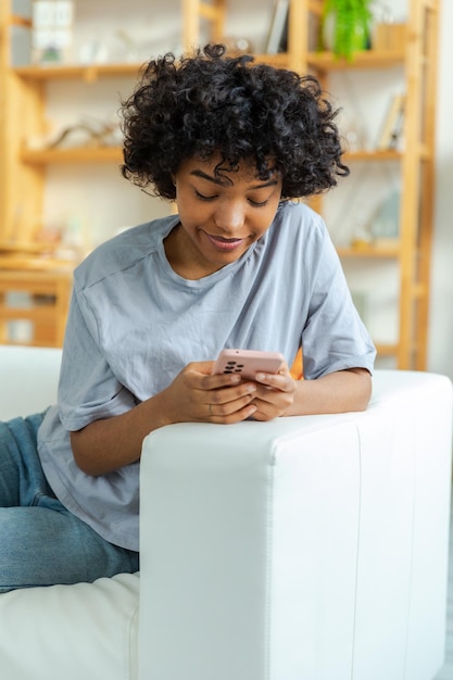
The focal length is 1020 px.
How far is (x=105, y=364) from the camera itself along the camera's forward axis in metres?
1.46

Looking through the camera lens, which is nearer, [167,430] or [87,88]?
[167,430]

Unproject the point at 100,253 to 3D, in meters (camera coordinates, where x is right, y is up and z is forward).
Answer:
(-0.19, 0.13, 1.54)

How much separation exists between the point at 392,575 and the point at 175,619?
0.41m

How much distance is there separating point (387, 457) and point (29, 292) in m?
2.87

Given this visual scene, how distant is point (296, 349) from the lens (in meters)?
1.56

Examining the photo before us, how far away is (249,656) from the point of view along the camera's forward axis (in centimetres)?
119

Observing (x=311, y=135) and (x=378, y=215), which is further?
(x=378, y=215)

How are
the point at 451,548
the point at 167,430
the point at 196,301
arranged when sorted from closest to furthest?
the point at 167,430
the point at 196,301
the point at 451,548

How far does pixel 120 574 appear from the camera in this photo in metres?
1.48

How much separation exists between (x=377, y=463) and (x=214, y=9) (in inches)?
131

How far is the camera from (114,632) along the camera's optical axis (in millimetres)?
1304

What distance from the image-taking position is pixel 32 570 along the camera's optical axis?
1.44m

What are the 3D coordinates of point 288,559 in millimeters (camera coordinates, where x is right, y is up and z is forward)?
(73, -258, 1198)

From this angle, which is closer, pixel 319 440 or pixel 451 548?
pixel 319 440

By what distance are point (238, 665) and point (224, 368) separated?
1.14ft

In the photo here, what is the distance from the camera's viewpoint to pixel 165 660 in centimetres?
125

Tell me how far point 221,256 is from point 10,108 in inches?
137

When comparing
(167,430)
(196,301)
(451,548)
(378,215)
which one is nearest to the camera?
(167,430)

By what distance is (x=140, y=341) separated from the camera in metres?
1.46

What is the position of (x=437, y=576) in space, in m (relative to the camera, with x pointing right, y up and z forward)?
(0.36, -0.40, 1.75)

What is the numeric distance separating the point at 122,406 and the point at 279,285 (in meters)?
0.29

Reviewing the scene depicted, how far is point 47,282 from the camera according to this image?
13.1 ft
